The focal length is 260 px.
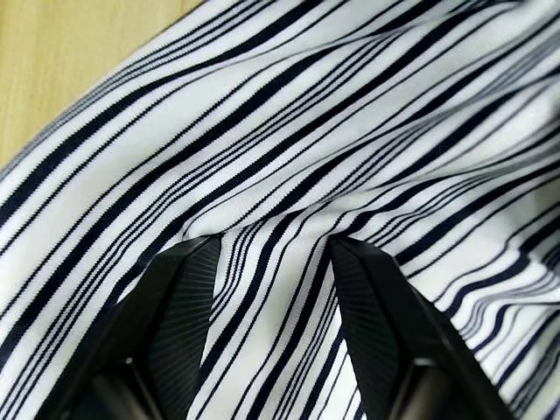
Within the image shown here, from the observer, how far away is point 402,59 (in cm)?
9.1

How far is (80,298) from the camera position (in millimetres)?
94

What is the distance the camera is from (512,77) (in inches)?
3.54

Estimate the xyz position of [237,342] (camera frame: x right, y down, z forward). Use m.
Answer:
(-0.017, 0.046, 0.104)

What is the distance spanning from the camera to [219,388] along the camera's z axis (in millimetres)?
99

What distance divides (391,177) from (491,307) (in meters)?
0.062

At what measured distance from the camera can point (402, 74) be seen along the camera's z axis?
0.091 m

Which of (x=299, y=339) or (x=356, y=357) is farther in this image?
(x=299, y=339)

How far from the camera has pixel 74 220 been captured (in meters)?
0.091

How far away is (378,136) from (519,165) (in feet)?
0.163

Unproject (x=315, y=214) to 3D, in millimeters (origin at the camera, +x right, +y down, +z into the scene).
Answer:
(13, -4, 99)

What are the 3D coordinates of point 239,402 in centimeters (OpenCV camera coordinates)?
(-1.5, 6.7, 10.0)

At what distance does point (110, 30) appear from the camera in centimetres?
9.0

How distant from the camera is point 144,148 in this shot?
92mm

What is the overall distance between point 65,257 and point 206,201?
0.167 feet

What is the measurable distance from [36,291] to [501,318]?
0.168m

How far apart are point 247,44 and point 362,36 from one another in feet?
0.129

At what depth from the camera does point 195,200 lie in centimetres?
9.7

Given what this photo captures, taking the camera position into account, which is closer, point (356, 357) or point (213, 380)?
point (356, 357)

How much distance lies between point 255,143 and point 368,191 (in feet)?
0.146
